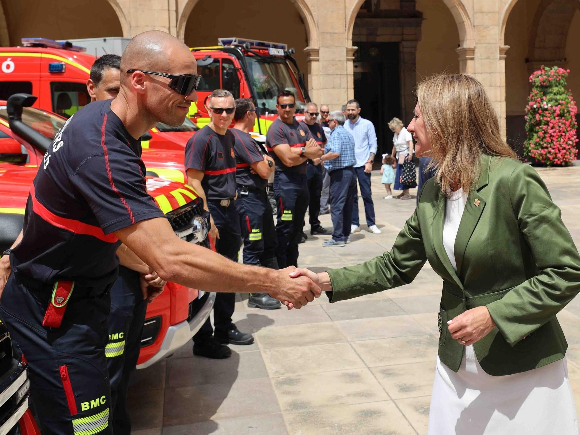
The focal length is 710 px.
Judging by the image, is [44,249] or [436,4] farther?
[436,4]

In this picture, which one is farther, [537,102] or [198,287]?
[537,102]

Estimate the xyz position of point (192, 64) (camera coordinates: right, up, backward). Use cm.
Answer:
(-35, 55, -257)

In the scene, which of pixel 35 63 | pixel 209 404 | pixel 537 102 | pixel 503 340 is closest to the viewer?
pixel 503 340

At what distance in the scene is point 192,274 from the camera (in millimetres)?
2440

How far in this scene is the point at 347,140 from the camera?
991 centimetres

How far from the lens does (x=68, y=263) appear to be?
2468mm

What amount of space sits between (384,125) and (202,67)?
11185 mm

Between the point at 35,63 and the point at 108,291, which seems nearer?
the point at 108,291

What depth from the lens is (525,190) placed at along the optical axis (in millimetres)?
2358

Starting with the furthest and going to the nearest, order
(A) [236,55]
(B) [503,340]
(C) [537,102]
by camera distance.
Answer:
(C) [537,102] > (A) [236,55] > (B) [503,340]

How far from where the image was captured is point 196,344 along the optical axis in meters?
5.49

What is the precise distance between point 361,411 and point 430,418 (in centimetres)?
171

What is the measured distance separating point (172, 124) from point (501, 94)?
1923 cm

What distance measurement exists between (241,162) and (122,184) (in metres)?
4.49

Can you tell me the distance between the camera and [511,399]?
2.45 metres

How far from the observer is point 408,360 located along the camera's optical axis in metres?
5.22

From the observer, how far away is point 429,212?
2.65m

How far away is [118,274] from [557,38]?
75.6 ft

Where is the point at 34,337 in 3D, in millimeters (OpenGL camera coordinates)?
(-911, -429, -2526)

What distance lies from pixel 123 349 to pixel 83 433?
0.78 metres

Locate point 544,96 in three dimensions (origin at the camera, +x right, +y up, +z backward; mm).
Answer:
(7025, 3351, -19634)

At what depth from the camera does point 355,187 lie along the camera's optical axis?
33.6 ft
